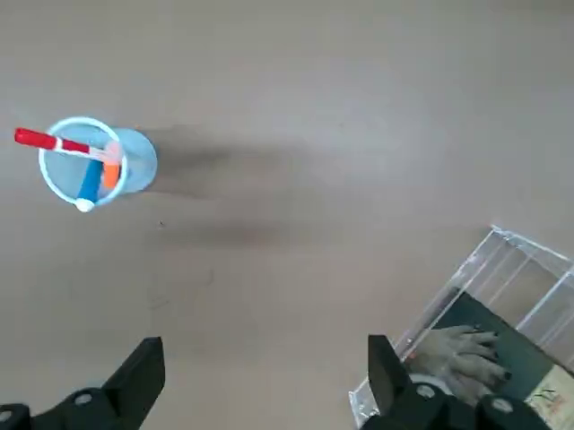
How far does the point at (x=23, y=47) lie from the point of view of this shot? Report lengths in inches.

16.7 in

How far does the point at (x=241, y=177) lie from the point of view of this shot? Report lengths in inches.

17.7 in

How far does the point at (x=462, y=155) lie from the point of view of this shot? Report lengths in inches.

17.3 in

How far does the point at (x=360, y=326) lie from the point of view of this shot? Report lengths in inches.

19.1 in

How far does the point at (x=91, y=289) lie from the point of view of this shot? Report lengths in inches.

18.9 in

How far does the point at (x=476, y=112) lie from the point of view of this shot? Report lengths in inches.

17.0 in

